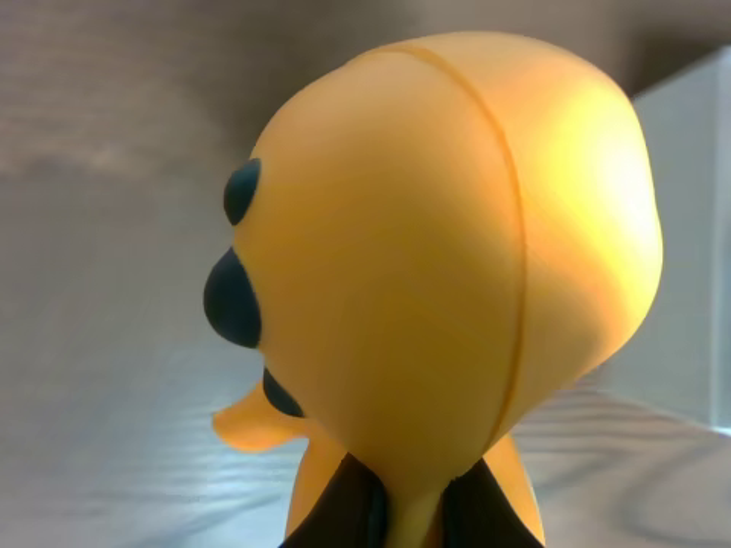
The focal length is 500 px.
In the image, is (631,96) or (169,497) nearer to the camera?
(169,497)

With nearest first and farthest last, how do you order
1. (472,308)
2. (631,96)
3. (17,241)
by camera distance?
(472,308) → (17,241) → (631,96)

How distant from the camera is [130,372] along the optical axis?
10.76 inches

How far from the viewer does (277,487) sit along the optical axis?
284 millimetres

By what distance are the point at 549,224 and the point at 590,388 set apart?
0.290m

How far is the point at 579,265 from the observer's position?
67 millimetres

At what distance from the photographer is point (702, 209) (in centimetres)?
22.5

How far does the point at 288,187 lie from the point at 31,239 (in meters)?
0.251

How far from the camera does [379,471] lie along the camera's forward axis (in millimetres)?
72

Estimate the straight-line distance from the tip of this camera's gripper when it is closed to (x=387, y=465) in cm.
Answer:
2.5

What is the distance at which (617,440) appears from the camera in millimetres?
318

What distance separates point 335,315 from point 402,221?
0.016 metres

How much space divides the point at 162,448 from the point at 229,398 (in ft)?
0.141

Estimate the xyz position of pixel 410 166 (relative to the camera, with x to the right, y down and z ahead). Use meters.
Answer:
(0.006, -0.014, 0.066)

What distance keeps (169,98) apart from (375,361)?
260 mm

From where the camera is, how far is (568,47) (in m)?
0.317

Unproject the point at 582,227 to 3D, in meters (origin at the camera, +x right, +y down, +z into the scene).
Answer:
(0.030, -0.007, 0.067)

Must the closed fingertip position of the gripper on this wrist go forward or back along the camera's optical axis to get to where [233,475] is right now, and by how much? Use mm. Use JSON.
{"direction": "forward", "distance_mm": 185}

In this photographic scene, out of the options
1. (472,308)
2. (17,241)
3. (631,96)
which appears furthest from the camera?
(631,96)

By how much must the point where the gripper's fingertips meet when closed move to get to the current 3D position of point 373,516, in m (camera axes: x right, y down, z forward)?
(-0.006, -0.001, -0.028)

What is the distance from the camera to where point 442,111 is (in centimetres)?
6.8

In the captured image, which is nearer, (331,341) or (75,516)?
(331,341)

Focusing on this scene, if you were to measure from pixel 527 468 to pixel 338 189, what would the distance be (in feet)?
0.964

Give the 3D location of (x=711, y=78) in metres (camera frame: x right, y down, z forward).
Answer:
(0.170, -0.096, 0.227)

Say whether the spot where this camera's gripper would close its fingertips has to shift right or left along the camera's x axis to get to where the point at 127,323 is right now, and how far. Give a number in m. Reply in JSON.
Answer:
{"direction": "left", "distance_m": 0.133}

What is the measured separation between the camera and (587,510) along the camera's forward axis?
314 mm

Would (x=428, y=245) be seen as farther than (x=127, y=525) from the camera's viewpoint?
No
